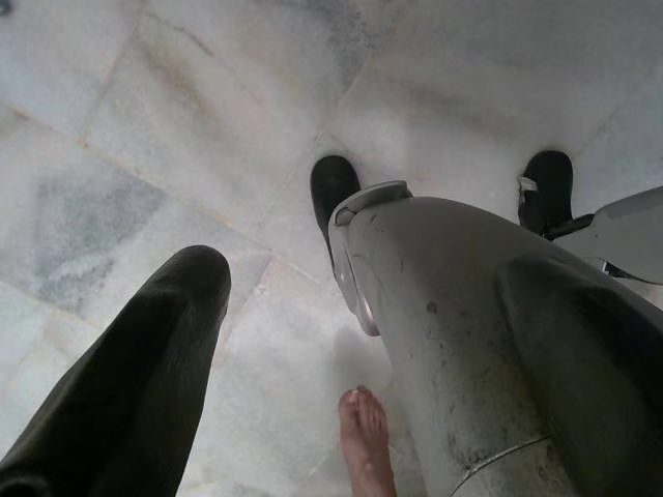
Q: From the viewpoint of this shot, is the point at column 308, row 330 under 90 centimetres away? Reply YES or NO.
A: YES
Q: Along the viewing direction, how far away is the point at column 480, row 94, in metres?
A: approximately 0.562 metres
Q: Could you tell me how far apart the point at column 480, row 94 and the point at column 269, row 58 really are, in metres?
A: approximately 0.281 metres
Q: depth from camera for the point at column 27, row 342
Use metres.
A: approximately 0.624 metres
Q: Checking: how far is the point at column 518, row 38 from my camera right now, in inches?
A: approximately 21.5 inches
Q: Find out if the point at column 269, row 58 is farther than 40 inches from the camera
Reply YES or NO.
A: NO
